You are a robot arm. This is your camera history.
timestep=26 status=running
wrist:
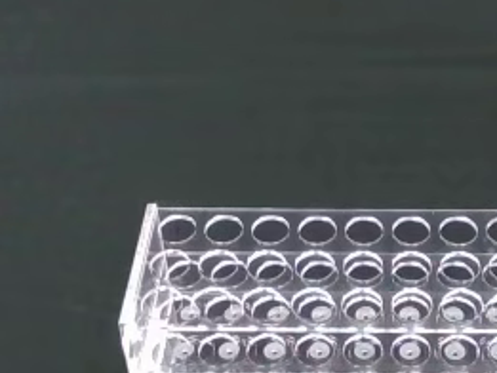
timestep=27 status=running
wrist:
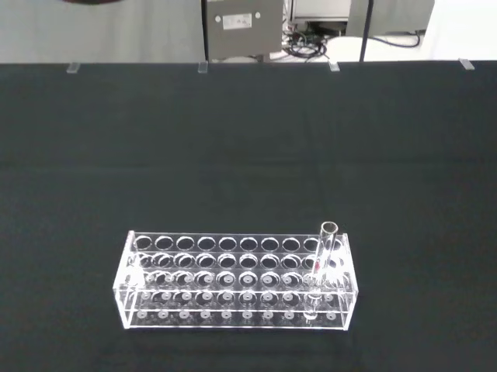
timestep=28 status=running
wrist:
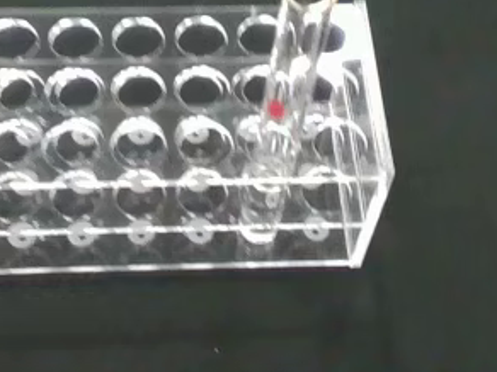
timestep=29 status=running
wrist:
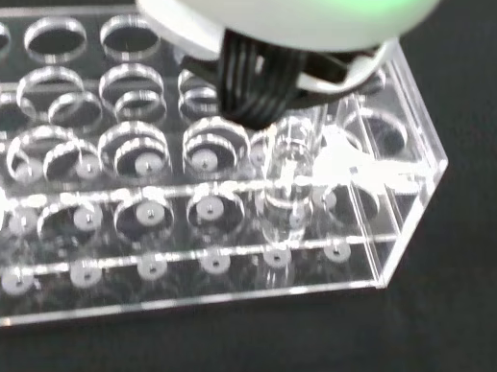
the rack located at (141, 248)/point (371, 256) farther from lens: Point (371, 256)
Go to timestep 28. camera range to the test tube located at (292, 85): 13.3 inches
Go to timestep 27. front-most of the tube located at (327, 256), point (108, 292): The tube located at (327, 256)
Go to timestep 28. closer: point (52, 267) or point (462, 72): Point (52, 267)
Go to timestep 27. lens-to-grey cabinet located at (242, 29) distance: 75.7 inches
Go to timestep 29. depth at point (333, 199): 9.5 inches
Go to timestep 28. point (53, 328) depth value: 15.9 inches
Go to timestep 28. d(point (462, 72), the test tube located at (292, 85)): 6.7 inches
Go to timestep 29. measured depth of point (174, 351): 8.2 inches
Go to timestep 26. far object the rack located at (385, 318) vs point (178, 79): Point (178, 79)
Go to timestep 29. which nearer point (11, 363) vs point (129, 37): Point (11, 363)
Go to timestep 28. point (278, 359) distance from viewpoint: 15.9 inches
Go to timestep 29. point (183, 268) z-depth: 8.8 inches
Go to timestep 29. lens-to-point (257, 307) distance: 8.6 inches
